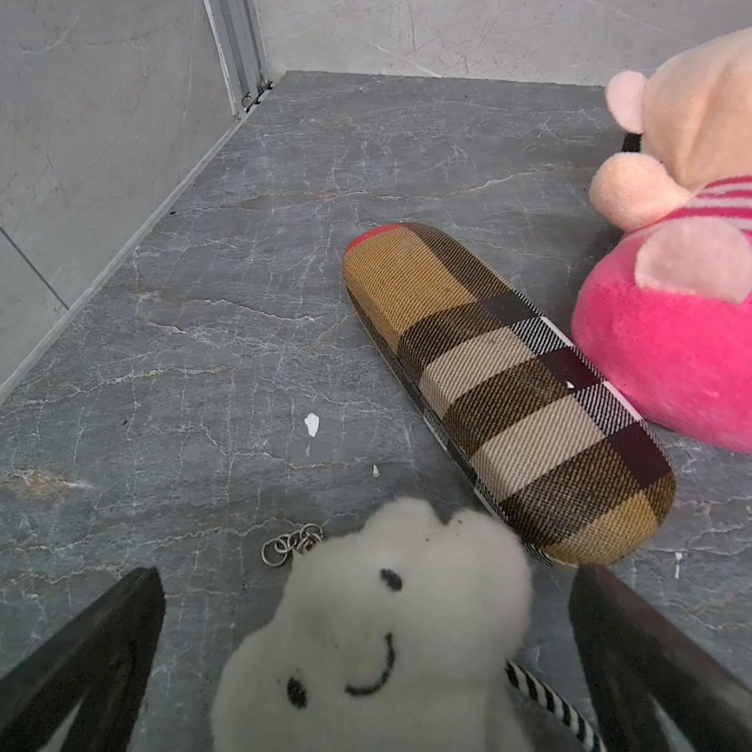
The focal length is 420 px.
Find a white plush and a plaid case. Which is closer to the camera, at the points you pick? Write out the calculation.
White plush: pixel (415, 588), depth ≈ 10.6 cm
Plaid case: pixel (557, 452), depth ≈ 13.0 cm
Comparison: 10.6 < 13.0
Answer: white plush
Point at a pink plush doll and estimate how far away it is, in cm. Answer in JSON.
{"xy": [745, 317], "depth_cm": 12.2}
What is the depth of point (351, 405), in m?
0.187
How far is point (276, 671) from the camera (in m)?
0.100
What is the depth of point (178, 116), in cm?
35.9
